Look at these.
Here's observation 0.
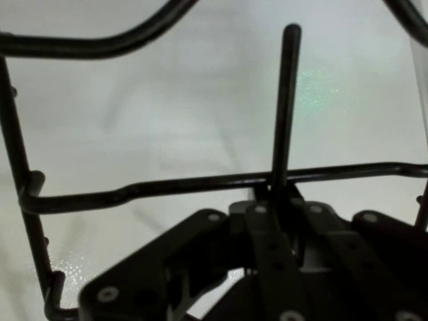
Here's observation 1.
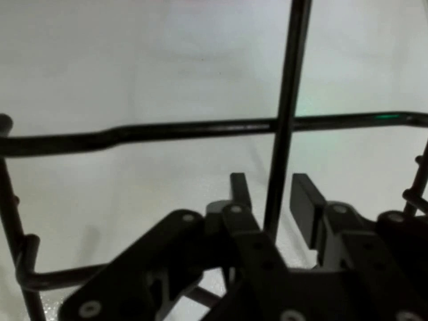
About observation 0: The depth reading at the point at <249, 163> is 14 inches.
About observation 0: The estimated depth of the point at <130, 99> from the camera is 13 inches.
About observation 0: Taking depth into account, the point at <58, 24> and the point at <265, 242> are 12 inches apart.
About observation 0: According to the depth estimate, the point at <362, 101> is 15 inches from the camera.
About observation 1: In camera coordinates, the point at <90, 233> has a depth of 10 inches.
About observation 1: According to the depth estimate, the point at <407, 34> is 14 inches from the camera.
